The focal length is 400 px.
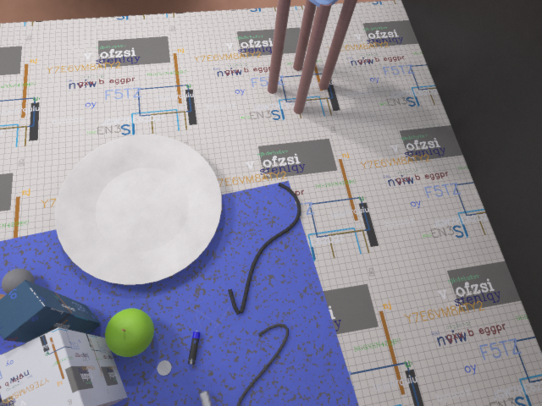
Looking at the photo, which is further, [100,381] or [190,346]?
[190,346]

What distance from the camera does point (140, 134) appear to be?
67.7 centimetres

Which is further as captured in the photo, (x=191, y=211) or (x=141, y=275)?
(x=191, y=211)

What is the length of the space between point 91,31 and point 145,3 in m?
1.01

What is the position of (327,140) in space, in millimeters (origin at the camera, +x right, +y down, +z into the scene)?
(104, -114, 732)

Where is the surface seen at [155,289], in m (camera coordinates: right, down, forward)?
(-0.175, 0.132, 0.603)

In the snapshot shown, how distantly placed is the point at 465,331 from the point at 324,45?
1.951 feet

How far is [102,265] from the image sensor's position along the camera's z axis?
0.59m

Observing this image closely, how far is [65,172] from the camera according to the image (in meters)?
0.67

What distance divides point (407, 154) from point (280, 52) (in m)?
0.30

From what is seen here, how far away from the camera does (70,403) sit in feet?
1.28

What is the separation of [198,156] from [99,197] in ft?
0.57

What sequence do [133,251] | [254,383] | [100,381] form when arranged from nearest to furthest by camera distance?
[100,381], [254,383], [133,251]

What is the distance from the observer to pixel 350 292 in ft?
2.06

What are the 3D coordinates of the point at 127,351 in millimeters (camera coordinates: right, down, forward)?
(-189, 196, 524)

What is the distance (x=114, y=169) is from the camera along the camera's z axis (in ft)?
2.18

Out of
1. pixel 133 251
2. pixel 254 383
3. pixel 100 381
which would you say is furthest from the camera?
pixel 133 251

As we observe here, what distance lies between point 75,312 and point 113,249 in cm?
13.5

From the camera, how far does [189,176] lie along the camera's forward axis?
2.196 ft

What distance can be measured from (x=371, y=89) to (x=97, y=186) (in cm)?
53.8

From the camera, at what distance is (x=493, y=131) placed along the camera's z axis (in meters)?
0.66

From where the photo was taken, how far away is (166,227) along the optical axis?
0.64 metres

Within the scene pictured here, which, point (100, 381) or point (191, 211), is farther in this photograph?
point (191, 211)
